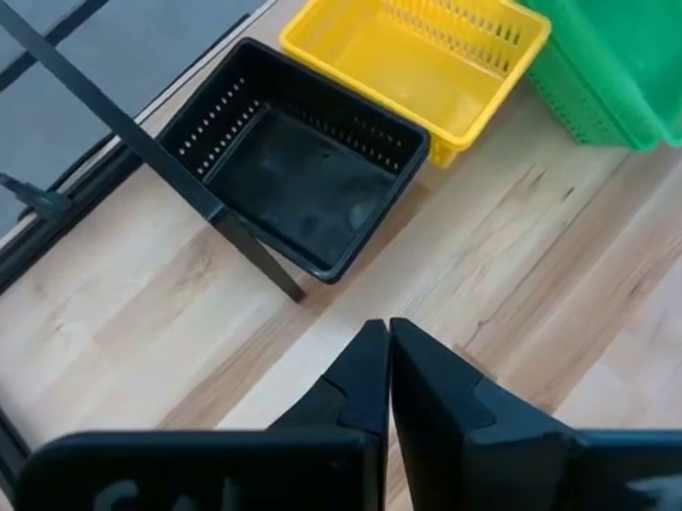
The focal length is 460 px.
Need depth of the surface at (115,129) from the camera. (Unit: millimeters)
230 mm.
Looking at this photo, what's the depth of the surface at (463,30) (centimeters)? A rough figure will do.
Looks like 37 cm.
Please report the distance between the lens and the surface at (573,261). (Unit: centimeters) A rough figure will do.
Looks like 36 cm.
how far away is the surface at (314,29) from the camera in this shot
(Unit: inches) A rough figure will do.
14 in or so.
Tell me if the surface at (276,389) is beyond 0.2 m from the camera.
Yes
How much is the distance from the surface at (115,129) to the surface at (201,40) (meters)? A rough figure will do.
My estimate is 1.54 m.
